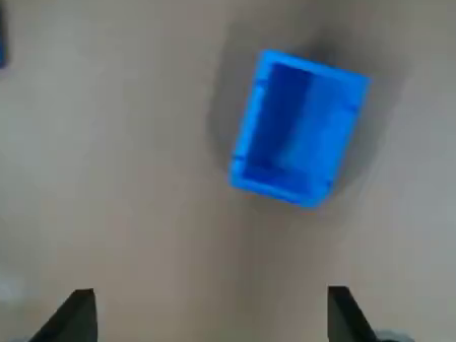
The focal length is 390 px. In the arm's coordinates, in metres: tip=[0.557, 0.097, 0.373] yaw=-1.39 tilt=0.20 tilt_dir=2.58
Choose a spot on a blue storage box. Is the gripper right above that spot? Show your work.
Blue storage box: pixel (297, 128)
Going straight down, the gripper lands at: (270, 120)
Error right in the picture ≈ 0.034 m
Error up in the picture ≈ -0.010 m
Picture right, in the arm's axes = (cos(yaw), sin(yaw)) = (cos(-1.39), sin(-1.39)) = (0.180, -0.984)
Picture up, in the arm's axes = (-sin(yaw), cos(yaw)) = (0.984, 0.180)
Move = error right × picture right + error up × picture up = 0.034 × (0.180, -0.984) + (-0.010) × (0.984, 0.180) = (-0.004, -0.035) m
New position = tip + move = (0.557, 0.097) + (-0.004, -0.035) = (0.553, 0.062) m
Distance to move = √((-0.004)² + (-0.035)²) = 0.035 m
Lined up (within 0.02 m)? 0.035 ≥ 0.02, so no
